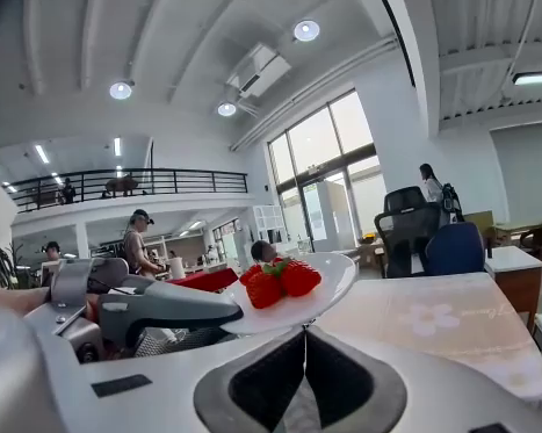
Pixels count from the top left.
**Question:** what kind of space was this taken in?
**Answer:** A bright, high-ceilinged indoor workspace

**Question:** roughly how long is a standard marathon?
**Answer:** A marathon is about 42.2 km long.

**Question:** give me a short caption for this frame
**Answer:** Strawberries on a white plate near a gripper

**Question:** hey which is further back, point (x=281, y=291) or the table at (x=441, y=325)
Answer in a sentence.
**Answer:** When point (x=281, y=291) and the table at (x=441, y=325) are compared by camera distance, the farther is the table at (x=441, y=325).

**Question:** Tell me how far it is between point (x=465, y=289) and point (x=324, y=105). Give it in cm. Answer in a sentence.
**Answer:** Point (x=465, y=289) and point (x=324, y=105) sit about 570.2 centimetres from each other.

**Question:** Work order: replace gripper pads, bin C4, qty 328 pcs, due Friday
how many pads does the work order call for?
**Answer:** It calls for 328 pcs.

**Question:** what depth is point (x=441, y=289) at
Give it in cm. Answer in a sentence.
**Answer:** The camera's distance to point (x=441, y=289) comes out to 41.6 centimetres.

**Question:** The table at (x=441, y=325) is how far from point (x=441, y=289)? Give it in cm. Answer in a sentence.
**Answer:** The Euclidean distance from point (x=441, y=289) to the table at (x=441, y=325) measures 24.2 centimetres.

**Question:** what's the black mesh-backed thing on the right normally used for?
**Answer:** It's an office chair, used for sitting at a desk.

